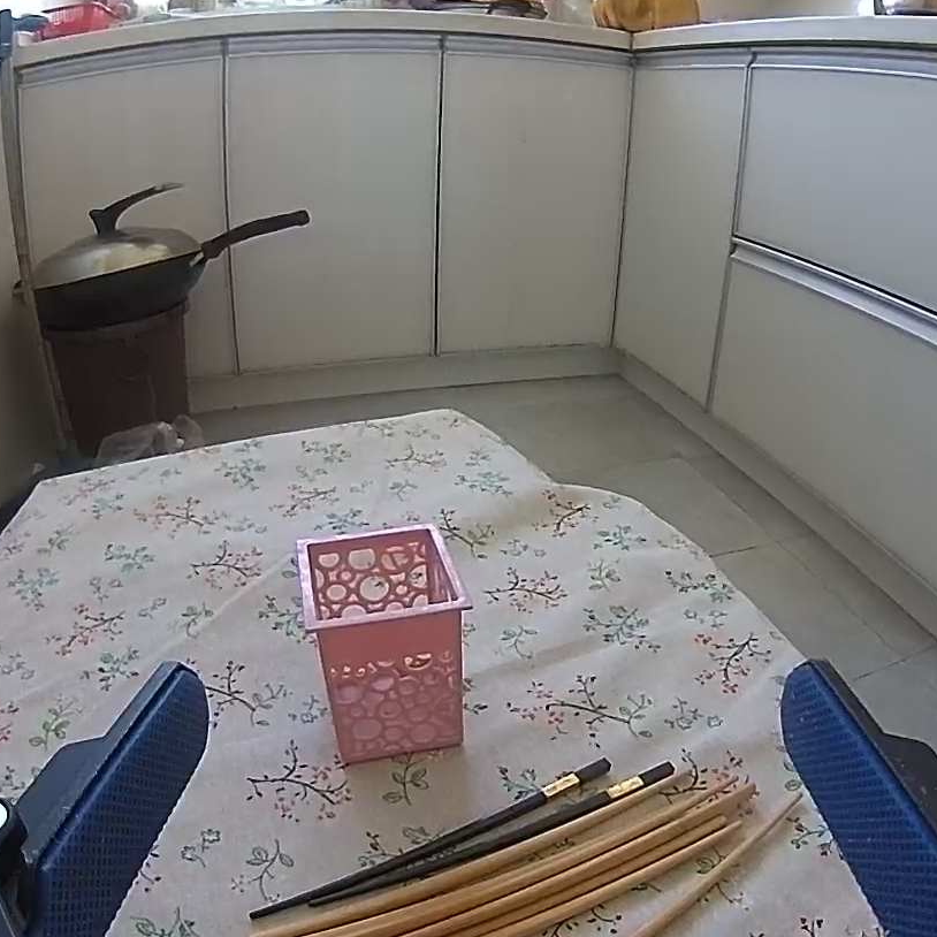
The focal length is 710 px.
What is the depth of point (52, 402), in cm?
90.6
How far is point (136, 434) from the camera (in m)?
0.87
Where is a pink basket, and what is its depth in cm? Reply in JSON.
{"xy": [380, 679], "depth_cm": 33.2}
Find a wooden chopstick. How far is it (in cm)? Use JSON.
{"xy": [393, 898], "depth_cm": 27.8}
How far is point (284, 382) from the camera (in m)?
1.38
